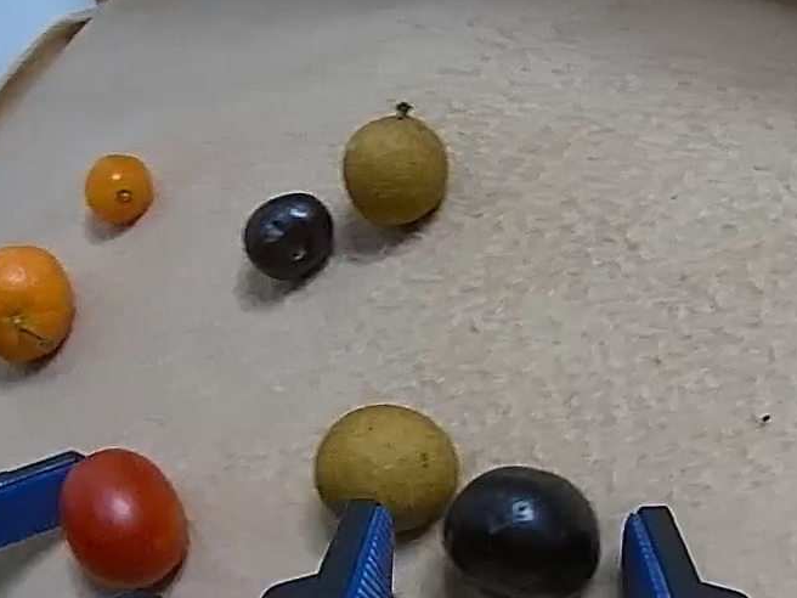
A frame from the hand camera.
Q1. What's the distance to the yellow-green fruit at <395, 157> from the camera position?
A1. About 17.0 cm from the camera.

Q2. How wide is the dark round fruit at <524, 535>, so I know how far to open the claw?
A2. Close to 2.6 cm.

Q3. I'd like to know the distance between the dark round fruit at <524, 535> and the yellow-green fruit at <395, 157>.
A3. I'd say 9.4 cm.

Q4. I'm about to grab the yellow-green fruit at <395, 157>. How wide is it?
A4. 2.5 cm

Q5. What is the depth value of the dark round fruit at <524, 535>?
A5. The depth is 11.8 cm.

